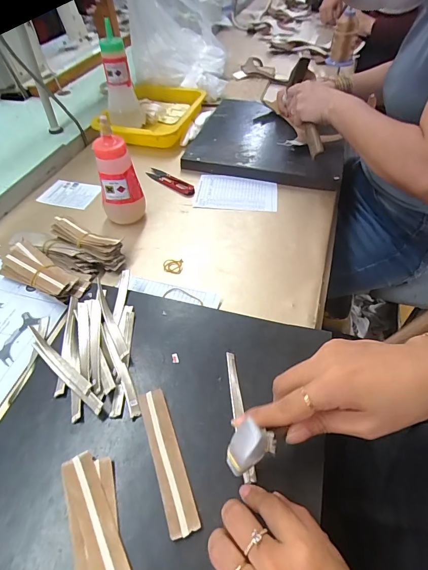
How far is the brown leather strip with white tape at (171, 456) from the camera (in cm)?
30.5
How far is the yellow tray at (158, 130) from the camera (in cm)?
79.6
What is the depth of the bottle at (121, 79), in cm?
70.3
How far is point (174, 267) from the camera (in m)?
0.492
